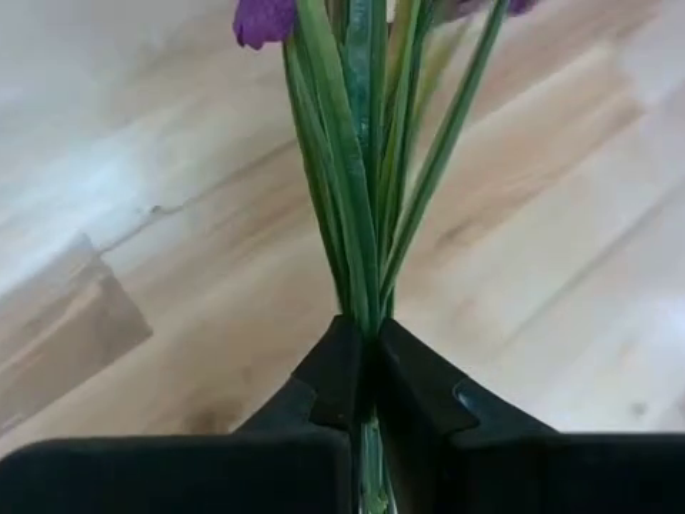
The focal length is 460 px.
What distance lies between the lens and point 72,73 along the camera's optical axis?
0.149 m

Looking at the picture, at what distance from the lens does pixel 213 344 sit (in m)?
0.161

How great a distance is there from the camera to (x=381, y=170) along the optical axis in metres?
0.108

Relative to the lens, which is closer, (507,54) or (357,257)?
(357,257)

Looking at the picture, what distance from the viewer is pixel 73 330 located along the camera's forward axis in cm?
14.5

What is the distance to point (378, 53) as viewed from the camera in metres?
0.104

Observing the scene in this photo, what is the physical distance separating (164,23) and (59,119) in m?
0.050

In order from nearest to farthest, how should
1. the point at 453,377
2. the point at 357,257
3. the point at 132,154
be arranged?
the point at 453,377 < the point at 357,257 < the point at 132,154

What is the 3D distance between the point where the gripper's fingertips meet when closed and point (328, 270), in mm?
72

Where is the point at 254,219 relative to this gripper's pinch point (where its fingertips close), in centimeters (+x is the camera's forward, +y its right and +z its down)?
(6.0, -3.8, -3.4)

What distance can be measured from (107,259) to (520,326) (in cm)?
17.3

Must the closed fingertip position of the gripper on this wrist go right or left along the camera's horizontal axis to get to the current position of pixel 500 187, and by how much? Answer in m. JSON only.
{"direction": "right", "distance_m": 0.065}

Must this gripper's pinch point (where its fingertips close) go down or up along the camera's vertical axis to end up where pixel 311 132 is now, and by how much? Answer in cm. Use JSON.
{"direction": "up", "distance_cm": 4.9}

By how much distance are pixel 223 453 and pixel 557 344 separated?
0.217 metres

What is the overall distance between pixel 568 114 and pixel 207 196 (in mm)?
179

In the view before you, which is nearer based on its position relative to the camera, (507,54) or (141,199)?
(141,199)

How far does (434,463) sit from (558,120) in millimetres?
212

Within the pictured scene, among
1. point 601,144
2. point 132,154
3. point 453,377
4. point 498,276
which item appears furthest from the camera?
point 601,144

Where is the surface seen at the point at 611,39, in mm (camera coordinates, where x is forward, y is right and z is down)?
(245, 140, -113)

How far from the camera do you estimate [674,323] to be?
0.251 metres

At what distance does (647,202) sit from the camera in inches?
9.77

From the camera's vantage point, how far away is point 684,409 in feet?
0.820

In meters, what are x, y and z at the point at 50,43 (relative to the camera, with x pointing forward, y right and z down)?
(0.147, -0.096, -0.070)

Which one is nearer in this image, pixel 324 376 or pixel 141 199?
pixel 324 376

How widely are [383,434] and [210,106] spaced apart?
129 millimetres

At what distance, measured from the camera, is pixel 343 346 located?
0.088 metres

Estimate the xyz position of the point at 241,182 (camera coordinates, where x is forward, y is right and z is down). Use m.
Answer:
(0.168, -0.037, -0.027)
